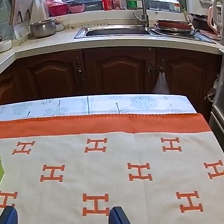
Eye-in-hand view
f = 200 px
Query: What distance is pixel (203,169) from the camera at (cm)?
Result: 37.0
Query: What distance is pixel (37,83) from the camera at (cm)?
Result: 101.2
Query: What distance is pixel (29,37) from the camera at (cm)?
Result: 118.0
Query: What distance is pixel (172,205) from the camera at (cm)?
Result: 30.2
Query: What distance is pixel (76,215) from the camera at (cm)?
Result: 28.3
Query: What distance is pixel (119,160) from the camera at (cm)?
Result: 39.1
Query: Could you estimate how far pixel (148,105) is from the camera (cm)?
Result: 58.3
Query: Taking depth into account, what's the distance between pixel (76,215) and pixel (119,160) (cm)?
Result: 14.6
